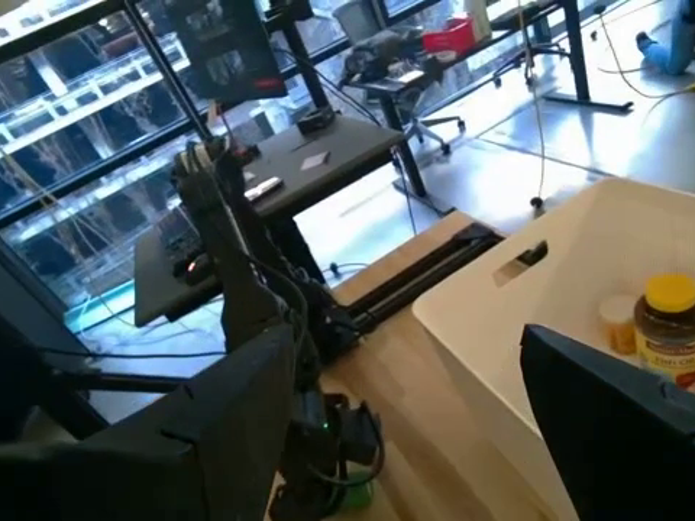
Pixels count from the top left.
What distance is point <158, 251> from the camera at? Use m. 1.424 m
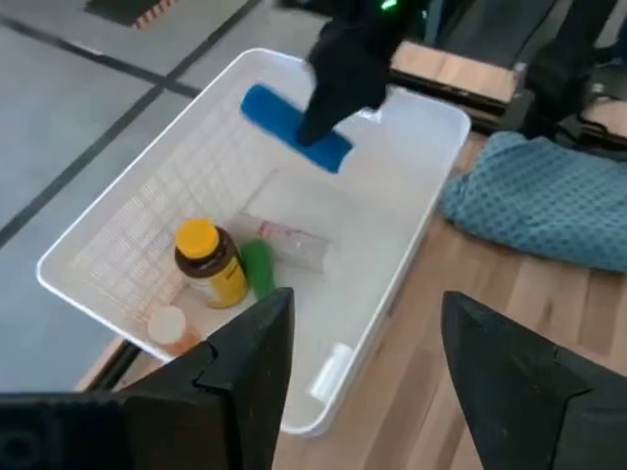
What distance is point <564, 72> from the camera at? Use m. 0.563 m
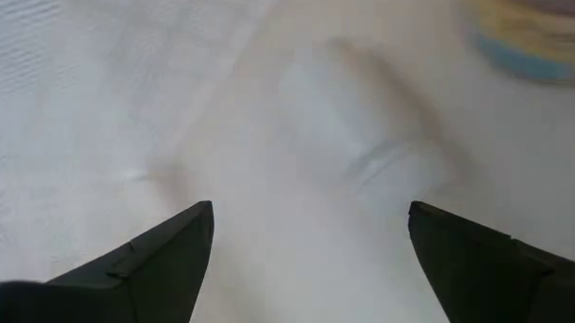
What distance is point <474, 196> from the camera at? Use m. 0.124 m
